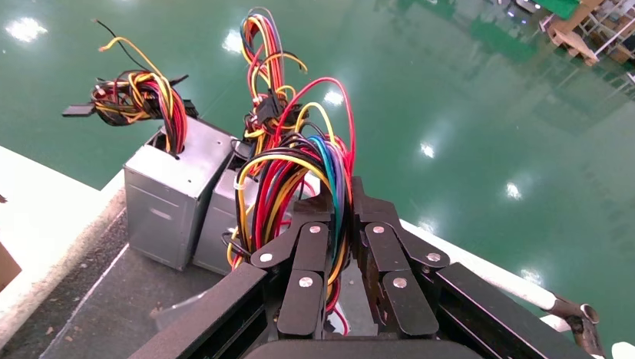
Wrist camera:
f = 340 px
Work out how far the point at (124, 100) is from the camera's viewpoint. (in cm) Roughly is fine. 34 centimeters
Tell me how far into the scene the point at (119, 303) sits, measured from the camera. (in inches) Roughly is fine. 14 inches
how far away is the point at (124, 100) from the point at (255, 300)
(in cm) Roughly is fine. 33 centimeters
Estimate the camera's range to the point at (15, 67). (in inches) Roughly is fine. 49 inches
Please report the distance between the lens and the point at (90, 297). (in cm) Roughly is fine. 34 centimeters
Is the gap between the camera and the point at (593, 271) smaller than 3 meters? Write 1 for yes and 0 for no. 1
